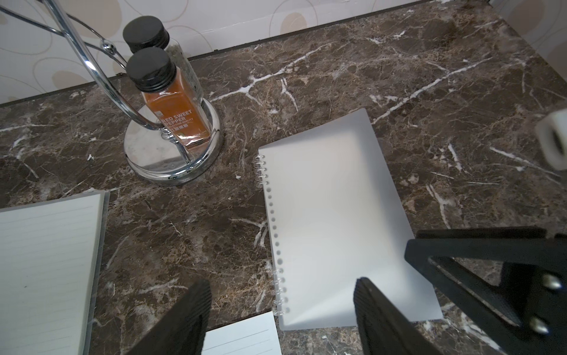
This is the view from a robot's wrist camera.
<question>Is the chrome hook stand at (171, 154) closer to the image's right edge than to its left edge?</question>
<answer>no</answer>
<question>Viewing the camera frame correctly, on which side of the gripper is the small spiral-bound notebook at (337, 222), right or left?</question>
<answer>right</answer>
